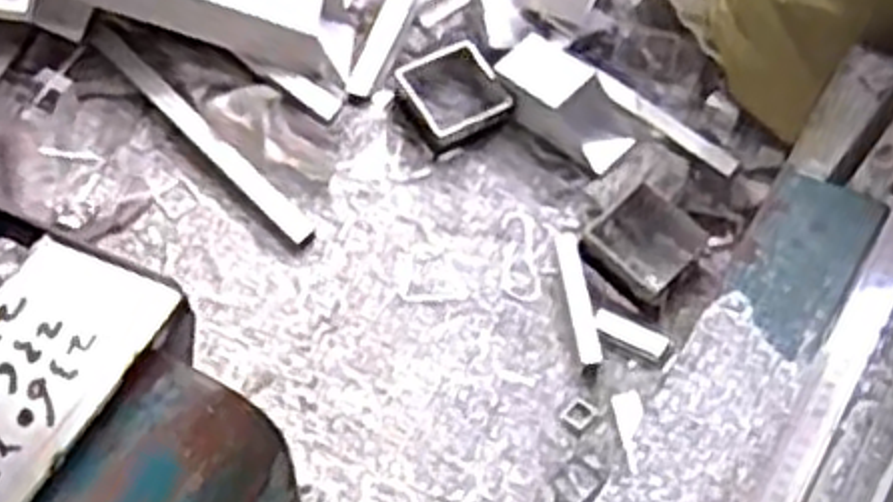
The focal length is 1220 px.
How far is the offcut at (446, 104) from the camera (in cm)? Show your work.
Opposite edges: (422, 56), (477, 138)
True span ≈ 11.4 cm
Span in the image = √((477 - 422)² + (138 - 56)²) = 99 px
Distance = focal length × true span / span in the image = 1220 × 11.4 / 99 = 140.5 cm
